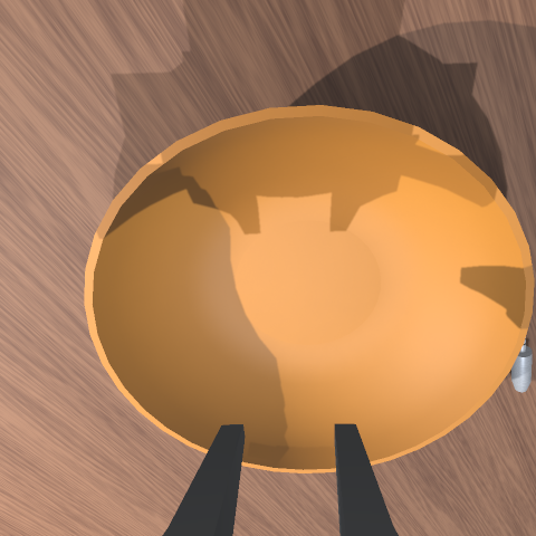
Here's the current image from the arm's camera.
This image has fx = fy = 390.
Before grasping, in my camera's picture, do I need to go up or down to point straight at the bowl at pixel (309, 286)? Move up in the image.
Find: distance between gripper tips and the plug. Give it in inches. 5.8 in in a straight line.
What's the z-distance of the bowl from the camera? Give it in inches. About 7.3 in from the camera.
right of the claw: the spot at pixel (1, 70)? No.
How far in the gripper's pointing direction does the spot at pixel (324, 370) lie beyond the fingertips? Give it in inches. It's 2.9 in.
